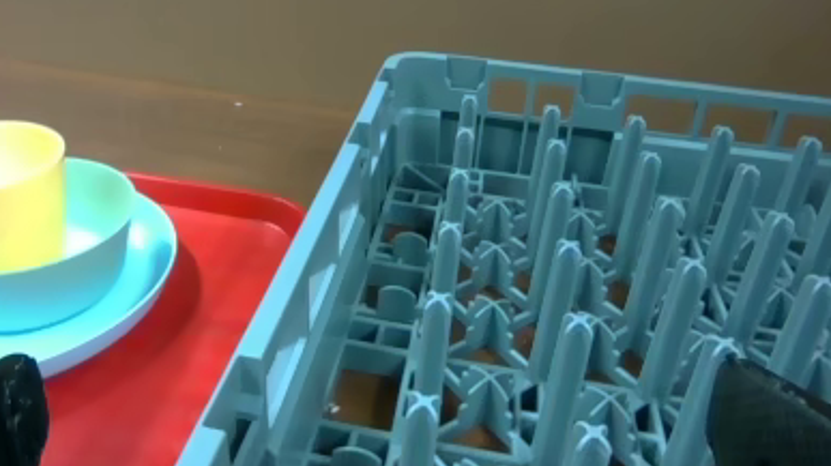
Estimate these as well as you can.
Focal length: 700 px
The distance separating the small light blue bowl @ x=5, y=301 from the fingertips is 29.4 centimetres.
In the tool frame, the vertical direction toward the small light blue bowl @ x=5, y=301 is down.
